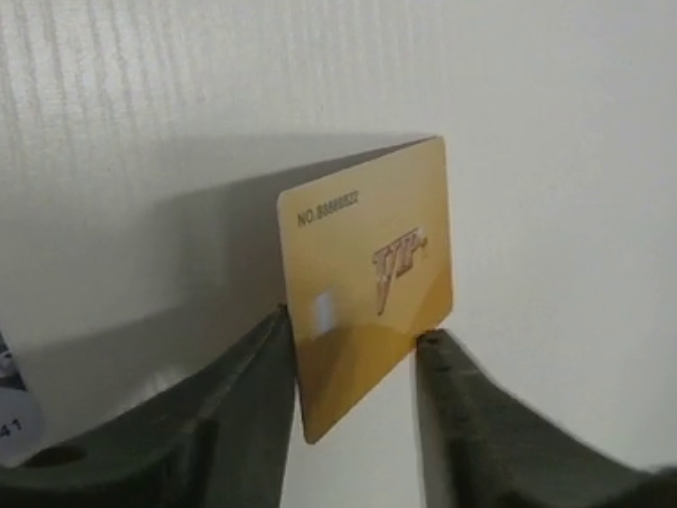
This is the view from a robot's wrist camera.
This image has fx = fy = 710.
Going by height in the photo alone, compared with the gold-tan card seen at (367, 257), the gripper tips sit lower.
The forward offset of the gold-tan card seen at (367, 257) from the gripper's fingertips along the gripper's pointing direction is 2.2 cm.
